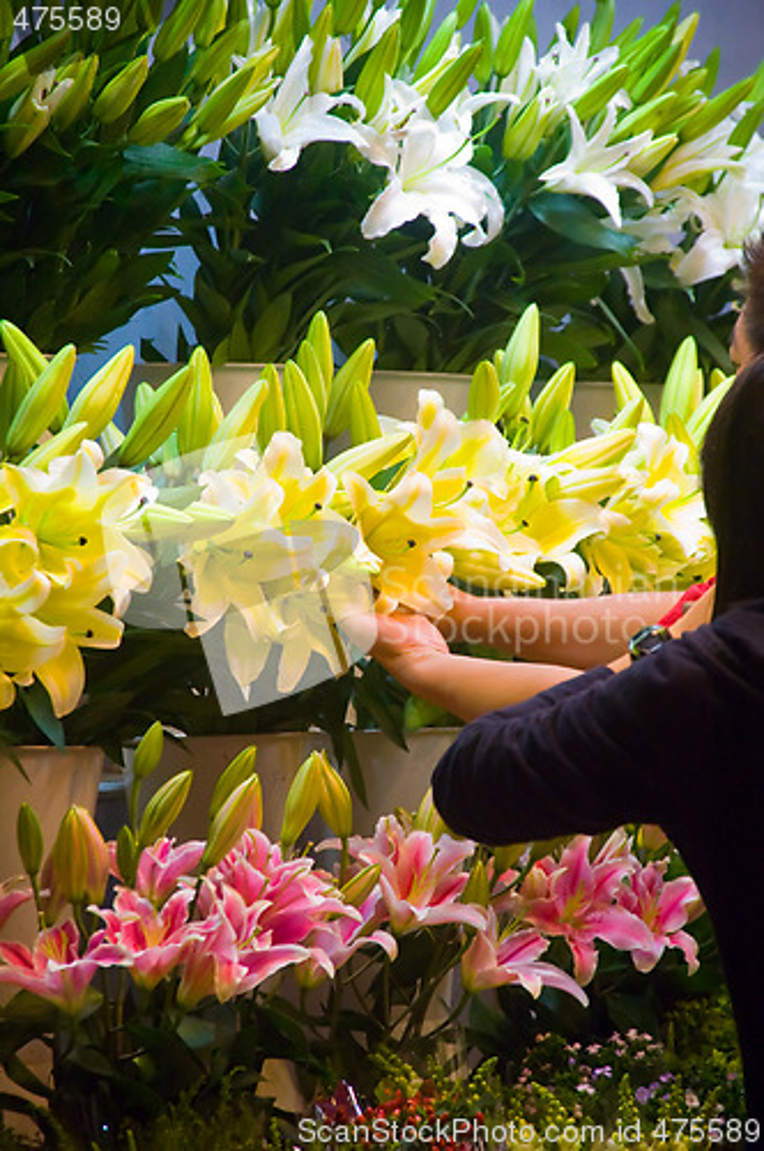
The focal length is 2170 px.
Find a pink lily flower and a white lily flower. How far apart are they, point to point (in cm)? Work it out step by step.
Pink lily flower: at (583, 901), depth ≈ 288.9 cm
White lily flower: at (436, 192), depth ≈ 300.5 cm
Offset across the image ≈ 98.3 cm
Depth offset = 300.5 − 288.9 = 11.6 cm
Straight-line distance = √(offset across the image² + depth offset²) = √(98.3² + 11.6²) = 99.0 cm
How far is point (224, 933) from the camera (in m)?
2.539
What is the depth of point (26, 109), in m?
2.707
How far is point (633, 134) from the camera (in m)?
3.215
